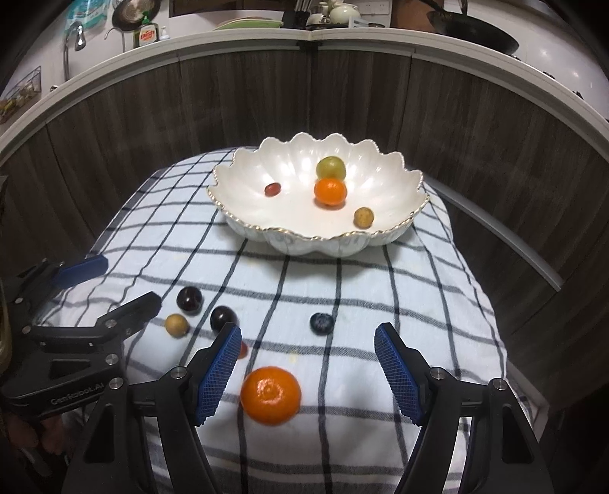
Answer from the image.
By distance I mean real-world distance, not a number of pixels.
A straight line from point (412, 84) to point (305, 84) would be 40.4 cm long.
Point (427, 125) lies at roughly 46.0 cm from the camera.
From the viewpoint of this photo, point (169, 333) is 18.5 cm away.
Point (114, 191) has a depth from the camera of 46.8 cm.
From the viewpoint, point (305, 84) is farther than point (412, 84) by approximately 23.8 cm.
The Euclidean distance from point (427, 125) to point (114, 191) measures 85.3 cm.
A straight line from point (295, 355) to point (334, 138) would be 36.0 cm long.
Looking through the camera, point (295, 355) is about 19.0 cm away.
